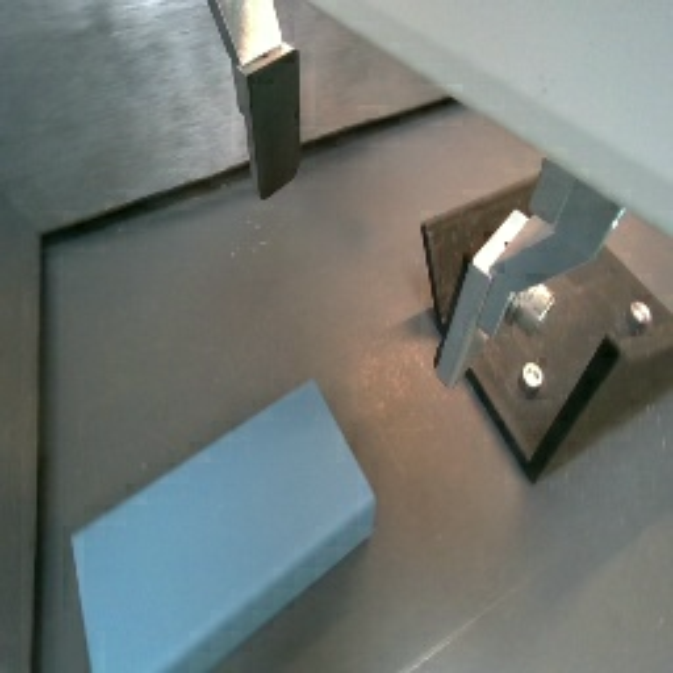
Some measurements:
[request] Let me know whether the surface at (x=303, y=553) is farther from the camera than 21 cm.
[A] No [B] Yes
[reply] [A] No
[request] Let me know whether the surface at (x=348, y=563) is farther from the camera than 20 cm.
[A] No [B] Yes
[reply] [A] No
[request] Let me know whether the surface at (x=195, y=166) is farther from the camera than 50 cm.
[A] Yes [B] No
[reply] [B] No
[request] Let me know whether the surface at (x=124, y=479) is farther from the camera than 40 cm.
[A] No [B] Yes
[reply] [A] No
